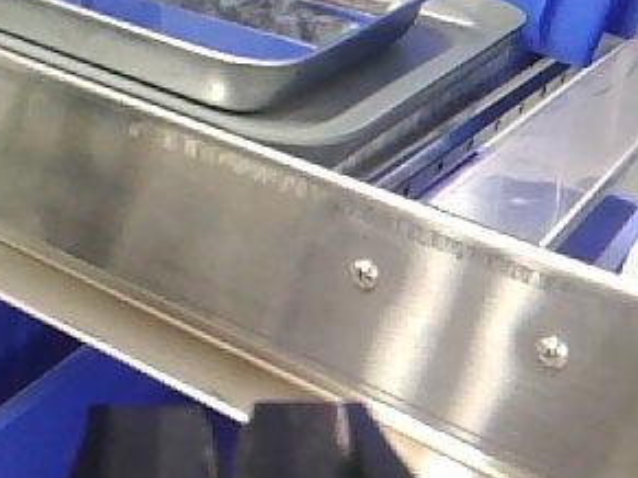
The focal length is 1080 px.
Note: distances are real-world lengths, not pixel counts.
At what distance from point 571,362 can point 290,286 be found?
0.278ft

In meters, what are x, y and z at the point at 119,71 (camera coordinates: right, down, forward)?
(-0.076, -0.064, 0.407)

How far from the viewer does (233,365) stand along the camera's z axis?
0.343m

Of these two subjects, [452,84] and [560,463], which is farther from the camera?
[452,84]

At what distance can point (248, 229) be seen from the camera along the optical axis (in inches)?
13.18

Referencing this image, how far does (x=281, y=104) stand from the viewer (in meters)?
0.396

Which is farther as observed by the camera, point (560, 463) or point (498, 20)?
point (498, 20)

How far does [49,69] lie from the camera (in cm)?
34.4

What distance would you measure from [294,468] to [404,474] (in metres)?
0.010

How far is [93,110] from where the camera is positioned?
33.7 centimetres

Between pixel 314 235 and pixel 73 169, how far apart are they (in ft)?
0.290

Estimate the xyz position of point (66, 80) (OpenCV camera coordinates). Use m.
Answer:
(-0.080, -0.051, 0.340)

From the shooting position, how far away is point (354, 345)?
0.323 metres

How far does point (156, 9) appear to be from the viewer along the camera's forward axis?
522 mm

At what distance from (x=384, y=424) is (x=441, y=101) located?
162 millimetres

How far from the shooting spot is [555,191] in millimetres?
364

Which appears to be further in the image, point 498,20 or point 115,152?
point 498,20

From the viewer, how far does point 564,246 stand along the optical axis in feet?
1.092

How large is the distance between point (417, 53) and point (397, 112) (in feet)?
0.223

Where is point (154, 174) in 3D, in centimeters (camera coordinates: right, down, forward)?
(-5.2, -2.0, 34.0)
